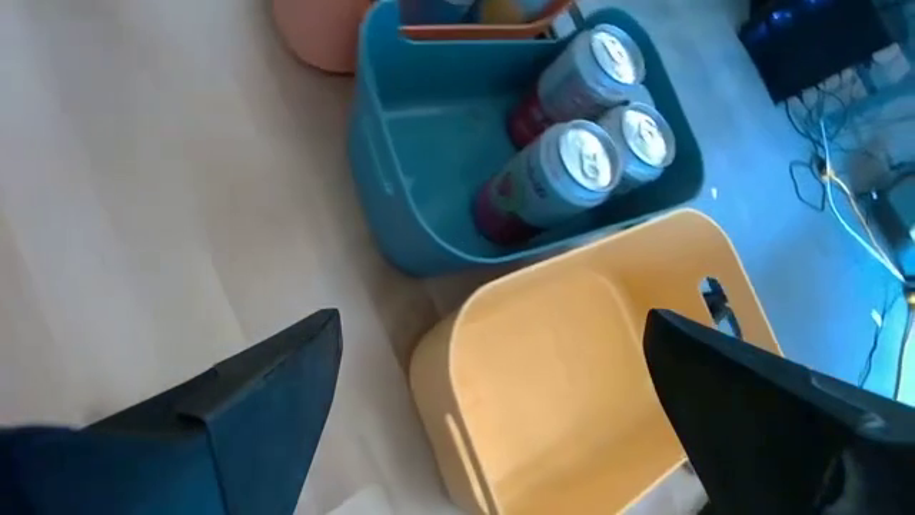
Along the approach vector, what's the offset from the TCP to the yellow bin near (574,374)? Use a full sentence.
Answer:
For the fingertips to be even with the yellow bin near (574,374), the arm must advance 260mm.
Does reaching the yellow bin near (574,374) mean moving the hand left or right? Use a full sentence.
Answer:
To grasp the yellow bin near (574,374), the jaws have to slide right.
